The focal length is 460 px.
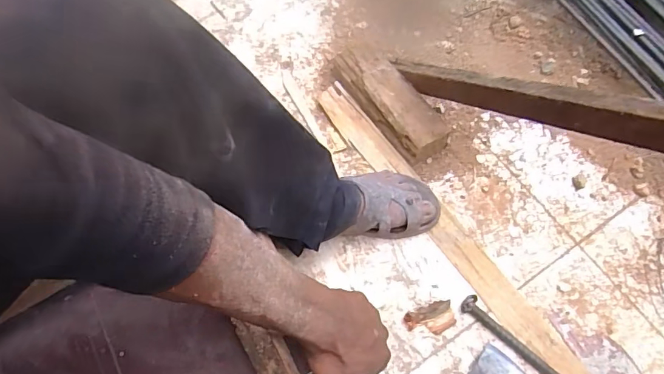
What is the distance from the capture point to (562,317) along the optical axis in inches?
25.24

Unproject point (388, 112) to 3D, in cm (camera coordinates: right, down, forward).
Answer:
(8.8, -11.8, 72.2)

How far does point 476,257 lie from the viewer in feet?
2.222

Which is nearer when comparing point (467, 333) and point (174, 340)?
point (174, 340)

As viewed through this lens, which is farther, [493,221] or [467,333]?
[493,221]

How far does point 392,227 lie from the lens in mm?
640

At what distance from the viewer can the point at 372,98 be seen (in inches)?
28.82

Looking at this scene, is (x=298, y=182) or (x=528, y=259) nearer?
(x=298, y=182)

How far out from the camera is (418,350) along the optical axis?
2.021ft

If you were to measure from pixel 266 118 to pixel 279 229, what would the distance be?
16.4 cm

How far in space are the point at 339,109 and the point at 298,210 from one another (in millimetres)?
284

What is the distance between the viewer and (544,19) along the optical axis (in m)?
0.871

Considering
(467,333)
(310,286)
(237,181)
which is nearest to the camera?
(310,286)

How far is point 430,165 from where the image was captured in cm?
73.4

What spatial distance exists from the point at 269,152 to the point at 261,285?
5.99 inches

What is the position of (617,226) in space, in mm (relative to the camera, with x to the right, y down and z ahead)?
(440, 60, 708)

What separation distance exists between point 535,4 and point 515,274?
545 mm

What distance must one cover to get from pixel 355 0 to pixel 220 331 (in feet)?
2.187

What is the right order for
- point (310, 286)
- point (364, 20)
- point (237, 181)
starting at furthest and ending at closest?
point (364, 20)
point (237, 181)
point (310, 286)

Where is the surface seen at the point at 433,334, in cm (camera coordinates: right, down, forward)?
(13.8, 20.0, 62.3)

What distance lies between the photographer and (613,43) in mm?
835

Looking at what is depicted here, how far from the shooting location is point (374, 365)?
0.428 metres

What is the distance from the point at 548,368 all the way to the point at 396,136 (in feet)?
1.267
